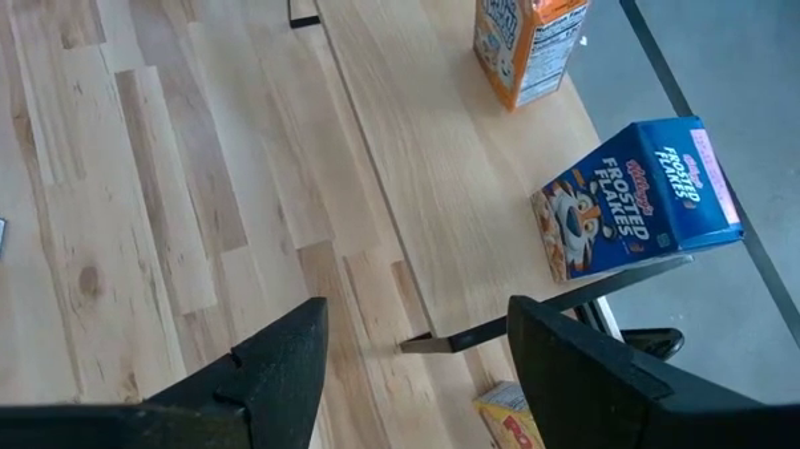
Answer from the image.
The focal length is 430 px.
- Could you check whether the orange cereal box at pixel [502, 405] is right or left of the gripper in this image?
- right
- In this photo, is the orange-red cardboard cereal box at pixel [526, 28] on the right or the left side of the gripper?
- right
- In comparison with the small blue cardboard cereal box at pixel [638, 206], is the orange cereal box at pixel [502, 405] positioned left or right in the photo?
- left
